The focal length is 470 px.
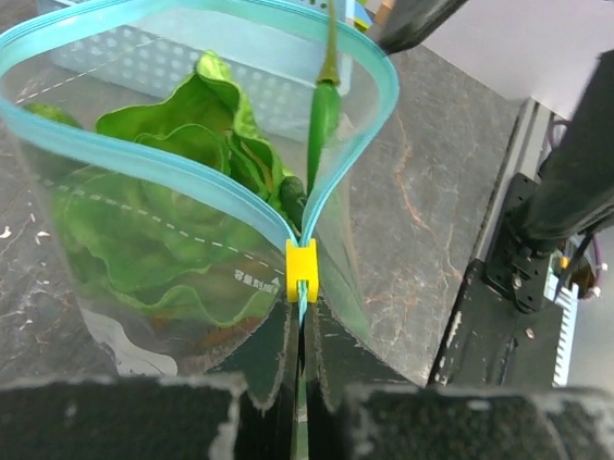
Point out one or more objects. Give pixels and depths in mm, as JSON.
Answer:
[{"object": "yellow slider", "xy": [302, 270], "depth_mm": 117}]

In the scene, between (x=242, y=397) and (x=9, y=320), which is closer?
(x=242, y=397)

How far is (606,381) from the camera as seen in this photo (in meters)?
0.482

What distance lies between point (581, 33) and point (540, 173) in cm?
66.0

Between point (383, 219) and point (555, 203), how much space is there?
37.1 centimetres

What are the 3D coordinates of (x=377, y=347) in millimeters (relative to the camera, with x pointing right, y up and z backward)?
(62, -103, -412)

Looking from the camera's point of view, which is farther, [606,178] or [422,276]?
[422,276]

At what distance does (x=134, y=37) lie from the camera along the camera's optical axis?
419mm

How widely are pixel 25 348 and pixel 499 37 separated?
719 millimetres

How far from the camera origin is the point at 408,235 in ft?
1.634

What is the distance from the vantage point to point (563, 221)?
12.2cm

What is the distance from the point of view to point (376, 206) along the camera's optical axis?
505 millimetres

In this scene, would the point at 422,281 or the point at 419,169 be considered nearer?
the point at 422,281

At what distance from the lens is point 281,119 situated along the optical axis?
47.8 cm

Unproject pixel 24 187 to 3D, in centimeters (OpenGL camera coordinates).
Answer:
(-23.0, 3.5, -38.2)

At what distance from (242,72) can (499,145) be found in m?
0.388

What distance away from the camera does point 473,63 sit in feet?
2.433

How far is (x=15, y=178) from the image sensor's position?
15.12 inches
